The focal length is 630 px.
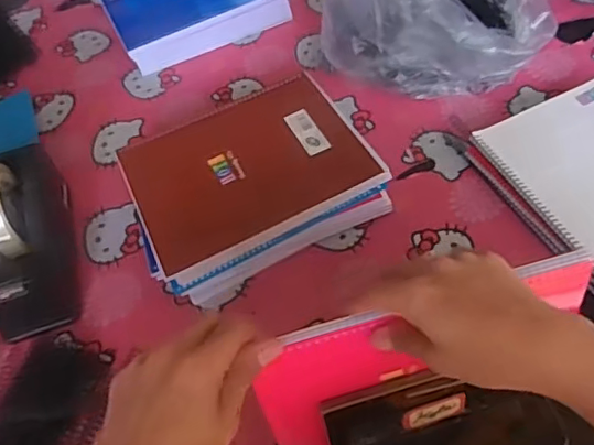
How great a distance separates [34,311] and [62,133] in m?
0.307

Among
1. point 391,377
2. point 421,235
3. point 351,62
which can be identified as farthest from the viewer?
point 351,62

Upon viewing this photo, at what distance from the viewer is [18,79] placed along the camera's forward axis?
1005 mm

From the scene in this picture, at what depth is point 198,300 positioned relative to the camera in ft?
2.344

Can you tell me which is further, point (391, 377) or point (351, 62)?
point (351, 62)

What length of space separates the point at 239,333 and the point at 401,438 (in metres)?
0.230

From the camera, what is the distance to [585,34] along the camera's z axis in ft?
2.924

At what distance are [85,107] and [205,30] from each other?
0.214 meters

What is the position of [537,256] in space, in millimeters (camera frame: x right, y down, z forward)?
(264, 34, 682)

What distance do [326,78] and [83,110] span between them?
36.6cm

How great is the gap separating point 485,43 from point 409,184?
20.5 centimetres

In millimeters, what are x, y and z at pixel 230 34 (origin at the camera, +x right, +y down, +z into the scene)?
(-101, -298, 965)

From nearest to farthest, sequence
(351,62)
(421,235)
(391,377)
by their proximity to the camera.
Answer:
1. (391,377)
2. (421,235)
3. (351,62)

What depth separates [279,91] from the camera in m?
0.776

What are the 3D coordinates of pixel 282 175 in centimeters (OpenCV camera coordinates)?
(-1.4, -5.6, 70.9)

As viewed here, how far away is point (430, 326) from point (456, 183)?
405 millimetres

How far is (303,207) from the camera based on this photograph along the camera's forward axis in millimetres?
691

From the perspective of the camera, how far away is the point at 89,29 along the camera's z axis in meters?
1.074

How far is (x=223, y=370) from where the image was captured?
40.0 centimetres

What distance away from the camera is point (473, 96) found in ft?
2.714

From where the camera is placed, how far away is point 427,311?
389mm

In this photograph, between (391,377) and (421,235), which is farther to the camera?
(421,235)
